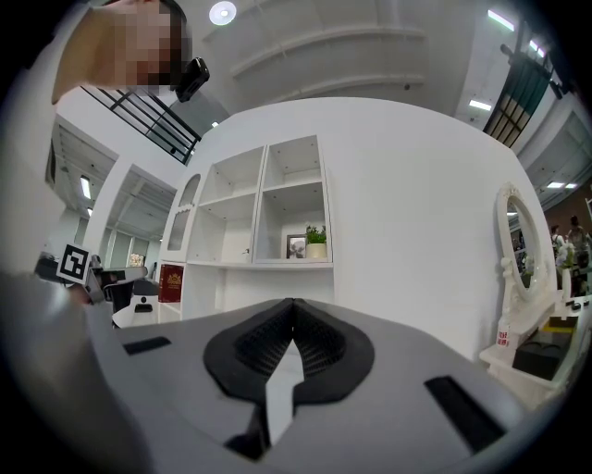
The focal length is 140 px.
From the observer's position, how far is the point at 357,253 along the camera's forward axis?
611mm

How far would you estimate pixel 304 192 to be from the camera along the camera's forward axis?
22.73 inches

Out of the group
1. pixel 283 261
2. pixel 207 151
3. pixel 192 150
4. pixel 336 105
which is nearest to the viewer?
pixel 283 261

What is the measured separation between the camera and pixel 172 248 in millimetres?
651

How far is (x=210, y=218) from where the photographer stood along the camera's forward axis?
2.525 ft

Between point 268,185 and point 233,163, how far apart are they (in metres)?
0.374

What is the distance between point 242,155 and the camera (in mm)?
749

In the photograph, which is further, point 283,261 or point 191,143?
point 191,143

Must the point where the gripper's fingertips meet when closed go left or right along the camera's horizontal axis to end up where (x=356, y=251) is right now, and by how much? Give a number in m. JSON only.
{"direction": "right", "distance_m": 0.293}

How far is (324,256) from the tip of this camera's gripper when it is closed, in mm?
459

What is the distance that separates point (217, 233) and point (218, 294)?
1.327 feet

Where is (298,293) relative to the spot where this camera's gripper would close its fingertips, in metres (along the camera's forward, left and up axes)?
(0.558, -0.023, -0.257)

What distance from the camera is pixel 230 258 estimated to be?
803 mm

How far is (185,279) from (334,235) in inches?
28.28

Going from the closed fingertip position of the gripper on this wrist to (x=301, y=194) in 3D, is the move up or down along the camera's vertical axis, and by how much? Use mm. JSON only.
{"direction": "up", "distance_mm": 216}

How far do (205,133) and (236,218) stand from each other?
2746mm

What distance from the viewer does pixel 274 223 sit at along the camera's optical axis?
26.64 inches

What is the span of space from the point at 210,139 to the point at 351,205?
8.174ft

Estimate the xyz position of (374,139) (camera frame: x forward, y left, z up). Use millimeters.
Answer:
(788, -549, 644)

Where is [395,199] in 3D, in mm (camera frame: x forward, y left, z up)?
(626, -522, 170)

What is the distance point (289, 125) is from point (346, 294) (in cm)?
144.1

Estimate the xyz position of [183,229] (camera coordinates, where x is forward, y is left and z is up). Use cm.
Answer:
(66.3, 62.5, 1.7)

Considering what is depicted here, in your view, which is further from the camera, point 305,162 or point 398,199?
point 305,162

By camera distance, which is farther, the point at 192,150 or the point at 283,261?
the point at 192,150

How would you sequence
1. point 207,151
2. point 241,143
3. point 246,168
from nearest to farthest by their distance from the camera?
1. point 246,168
2. point 241,143
3. point 207,151

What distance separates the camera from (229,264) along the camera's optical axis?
20.37 inches

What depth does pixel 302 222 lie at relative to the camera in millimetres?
743
